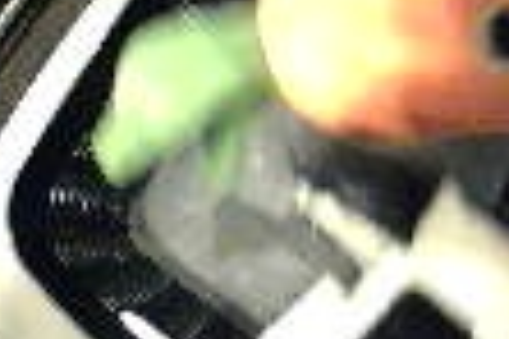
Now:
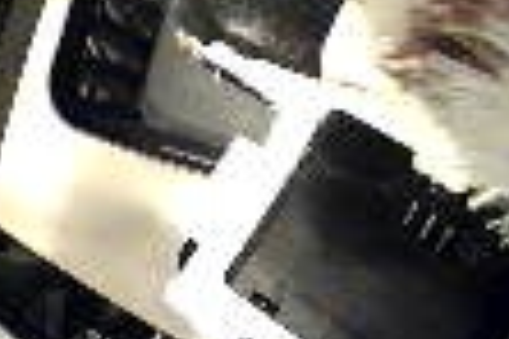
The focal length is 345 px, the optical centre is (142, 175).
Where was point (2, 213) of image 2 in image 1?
out of view
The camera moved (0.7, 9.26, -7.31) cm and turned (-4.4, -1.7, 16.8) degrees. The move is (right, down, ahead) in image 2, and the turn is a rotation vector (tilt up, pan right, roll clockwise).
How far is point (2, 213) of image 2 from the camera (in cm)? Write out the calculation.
Match in image 1: out of view, so can't triangulate
Estimated depth: about 50.2 cm
